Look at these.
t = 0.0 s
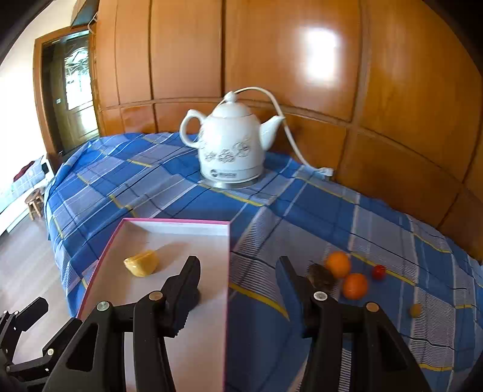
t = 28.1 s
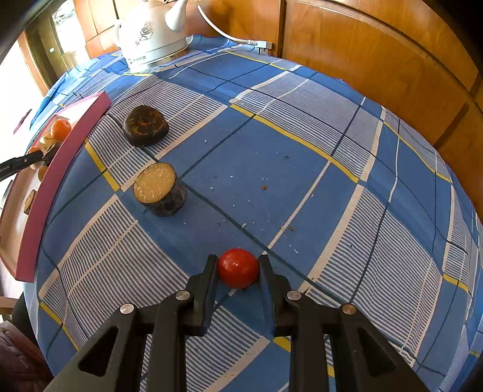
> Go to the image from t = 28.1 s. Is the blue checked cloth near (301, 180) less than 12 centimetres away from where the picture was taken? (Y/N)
N
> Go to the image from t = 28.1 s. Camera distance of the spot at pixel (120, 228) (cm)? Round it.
13
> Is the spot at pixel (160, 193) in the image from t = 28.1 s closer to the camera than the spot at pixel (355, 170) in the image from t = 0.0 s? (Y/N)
Y
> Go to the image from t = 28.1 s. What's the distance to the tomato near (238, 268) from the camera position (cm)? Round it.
11
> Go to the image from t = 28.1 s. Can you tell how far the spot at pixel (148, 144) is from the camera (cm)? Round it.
16
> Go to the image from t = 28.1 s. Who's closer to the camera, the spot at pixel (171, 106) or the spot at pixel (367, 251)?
spot at pixel (367, 251)
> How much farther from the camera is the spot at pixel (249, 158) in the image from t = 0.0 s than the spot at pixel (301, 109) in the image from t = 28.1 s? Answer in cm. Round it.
17
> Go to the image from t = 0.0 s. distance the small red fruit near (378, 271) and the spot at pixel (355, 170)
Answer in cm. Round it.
29
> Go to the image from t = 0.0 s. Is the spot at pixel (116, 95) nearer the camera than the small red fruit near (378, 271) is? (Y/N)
N
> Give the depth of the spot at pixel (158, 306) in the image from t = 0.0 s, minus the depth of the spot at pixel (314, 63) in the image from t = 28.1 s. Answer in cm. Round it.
-20
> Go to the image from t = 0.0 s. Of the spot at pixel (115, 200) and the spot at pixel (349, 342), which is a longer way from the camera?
spot at pixel (115, 200)
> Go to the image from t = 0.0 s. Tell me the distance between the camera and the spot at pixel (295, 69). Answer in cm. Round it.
34
